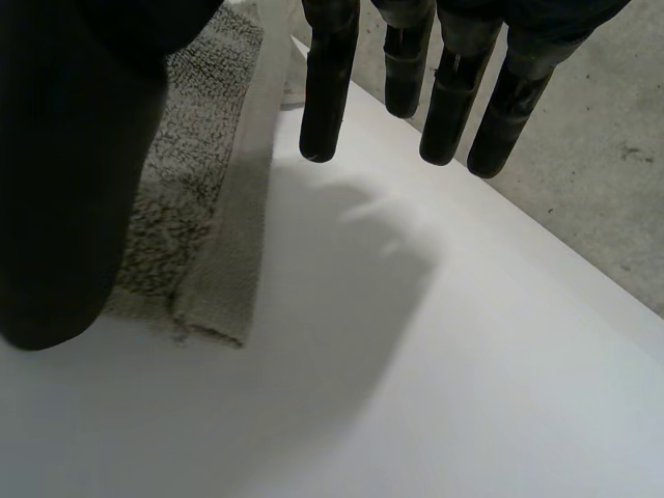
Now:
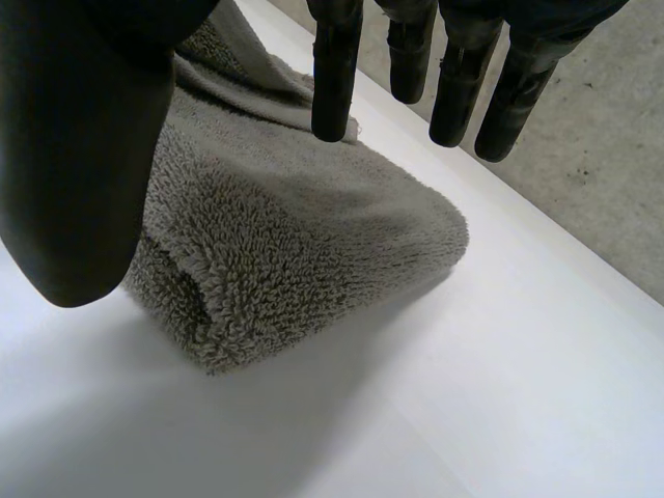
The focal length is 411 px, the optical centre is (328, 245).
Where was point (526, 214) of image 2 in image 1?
[380, 119]
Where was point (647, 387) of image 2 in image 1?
[509, 323]
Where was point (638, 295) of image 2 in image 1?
[513, 213]
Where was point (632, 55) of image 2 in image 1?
out of view
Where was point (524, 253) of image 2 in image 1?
[362, 160]
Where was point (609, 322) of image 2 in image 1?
[470, 243]
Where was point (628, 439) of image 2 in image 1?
[469, 402]
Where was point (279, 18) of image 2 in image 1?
out of view
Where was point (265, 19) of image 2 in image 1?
out of view
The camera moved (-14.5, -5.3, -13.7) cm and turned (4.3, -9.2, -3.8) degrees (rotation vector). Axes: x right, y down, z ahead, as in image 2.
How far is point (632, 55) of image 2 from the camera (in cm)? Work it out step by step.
Same point in image 1: out of view, so can't triangulate
Depth ≈ 51.6 cm
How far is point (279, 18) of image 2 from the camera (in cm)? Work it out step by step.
Same point in image 1: out of view, so can't triangulate
Depth ≈ 78.0 cm
